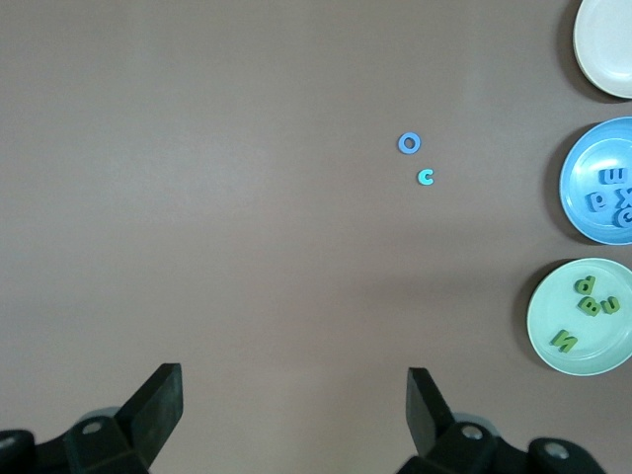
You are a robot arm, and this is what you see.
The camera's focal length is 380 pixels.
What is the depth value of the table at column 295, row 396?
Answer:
Approximately 659 mm.
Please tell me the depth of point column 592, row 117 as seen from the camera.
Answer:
604 mm or so.
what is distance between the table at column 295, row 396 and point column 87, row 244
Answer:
About 433 mm apart.
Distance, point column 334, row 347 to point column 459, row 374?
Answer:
Approximately 222 mm.
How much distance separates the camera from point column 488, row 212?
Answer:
Roughly 621 mm.
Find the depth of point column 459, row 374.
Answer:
Its depth is about 654 mm.
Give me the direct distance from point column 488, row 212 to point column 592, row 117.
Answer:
That's roughly 221 mm.
